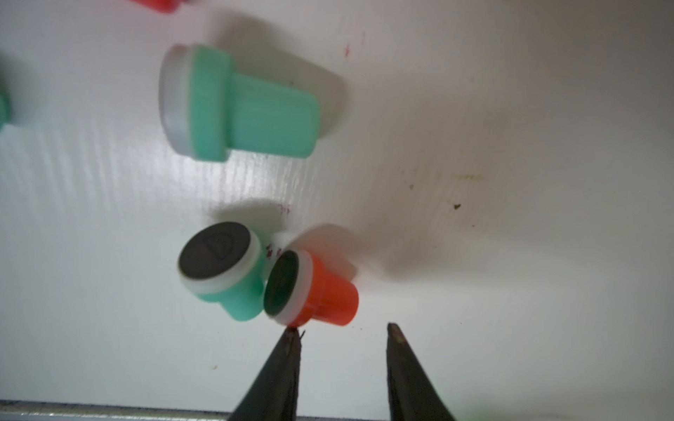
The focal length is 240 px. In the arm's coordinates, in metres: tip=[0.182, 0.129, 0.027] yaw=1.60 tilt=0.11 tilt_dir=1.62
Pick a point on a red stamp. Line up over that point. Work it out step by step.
Red stamp: pixel (321, 292)
Spot straight below the gripper: (341, 322)
Gap right in the picture ~ -0.008 m
Gap up in the picture ~ 0.019 m
Picture right, in the arm's axes = (cos(yaw), sin(yaw)) = (cos(1.60), sin(1.60)) = (-0.029, 1.000)
Picture up, in the arm's axes = (-sin(yaw), cos(yaw)) = (-1.000, -0.029)
Move = gap right * picture right + gap up * picture up = -0.008 * (-0.029, 1.000) + 0.019 * (-1.000, -0.029) = (-0.019, -0.009) m
New position = tip + move = (0.182, 0.129) + (-0.019, -0.009) = (0.163, 0.120) m
Length of the move = sqrt((-0.019)**2 + (-0.009)**2) = 0.021 m
Lined up to begin with (within 0.02 m)? 0.021 >= 0.02, so no
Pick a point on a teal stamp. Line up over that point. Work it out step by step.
Teal stamp: pixel (222, 269)
Spot straight below the gripper: (341, 322)
Gap right in the picture ~ -0.040 m
Gap up in the picture ~ 0.036 m
Picture right, in the arm's axes = (cos(yaw), sin(yaw)) = (cos(1.60), sin(1.60)) = (-0.029, 1.000)
Picture up, in the arm's axes = (-sin(yaw), cos(yaw)) = (-1.000, -0.029)
Move = gap right * picture right + gap up * picture up = -0.040 * (-0.029, 1.000) + 0.036 * (-1.000, -0.029) = (-0.035, -0.041) m
New position = tip + move = (0.182, 0.129) + (-0.035, -0.041) = (0.147, 0.088) m
Length of the move = sqrt((-0.035)**2 + (-0.041)**2) = 0.054 m
Lined up to begin with (within 0.02 m)? 0.054 >= 0.02, so no
